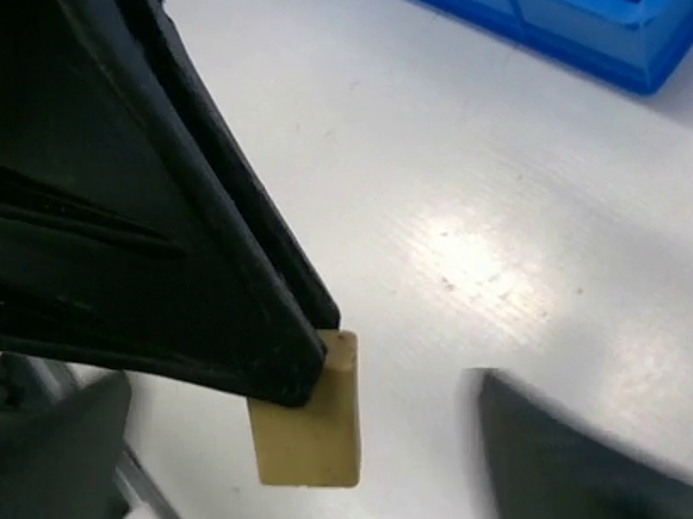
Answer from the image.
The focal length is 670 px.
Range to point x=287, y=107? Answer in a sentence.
Its depth is about 20in.
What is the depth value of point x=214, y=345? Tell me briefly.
Looks like 5in.
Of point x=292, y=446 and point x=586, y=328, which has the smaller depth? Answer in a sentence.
It's point x=292, y=446.
